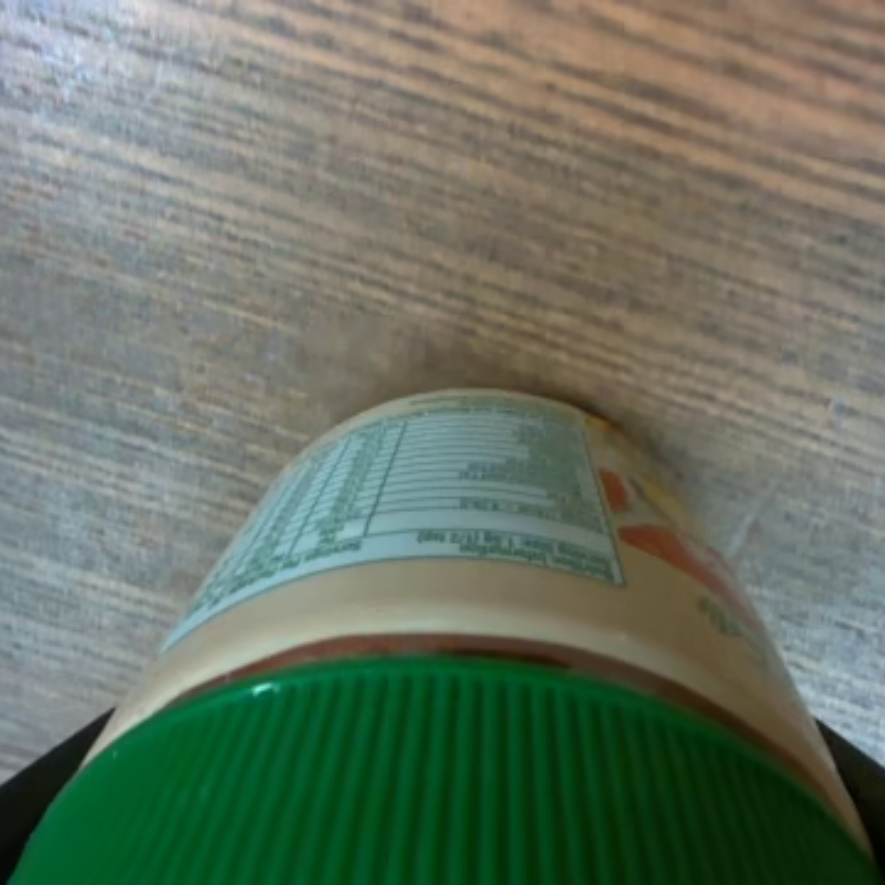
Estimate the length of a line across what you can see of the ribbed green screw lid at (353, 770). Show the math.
Actual size ≈ 5.4 cm
Edge pixels: (84, 770), (780, 770)
Apparent size = 780 - 84 = 696 px
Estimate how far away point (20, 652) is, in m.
0.132
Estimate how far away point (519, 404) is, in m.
0.105
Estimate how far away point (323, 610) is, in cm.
6.7
